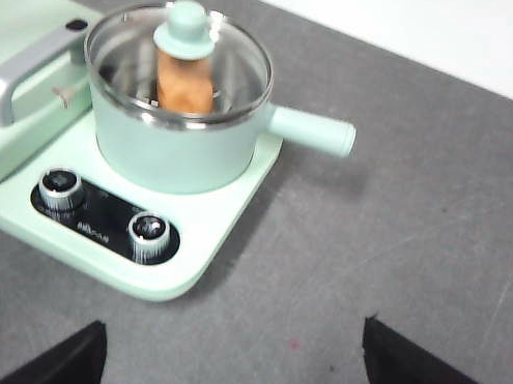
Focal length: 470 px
> Should a gripper that must stay clear of the grey handle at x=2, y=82 avoid moving left from the lid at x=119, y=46, as seen by the camera?
Yes.
> Going sideways from the left border of the picture to the grey handle, would the path cross the lid's horizontal position?
No.
